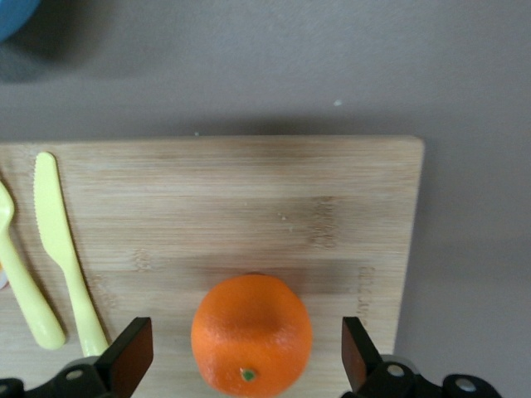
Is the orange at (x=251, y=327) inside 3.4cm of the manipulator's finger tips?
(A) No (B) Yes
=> B
